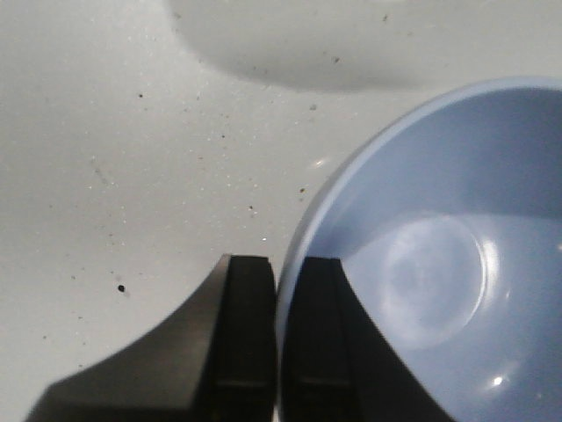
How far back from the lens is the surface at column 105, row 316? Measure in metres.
0.187 m
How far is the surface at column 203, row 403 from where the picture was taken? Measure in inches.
2.5 in
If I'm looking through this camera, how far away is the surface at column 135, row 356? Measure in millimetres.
71 mm
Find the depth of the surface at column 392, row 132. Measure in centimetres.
14.0 cm
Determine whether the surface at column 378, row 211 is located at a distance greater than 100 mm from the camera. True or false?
true
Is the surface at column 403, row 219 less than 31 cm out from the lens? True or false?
true
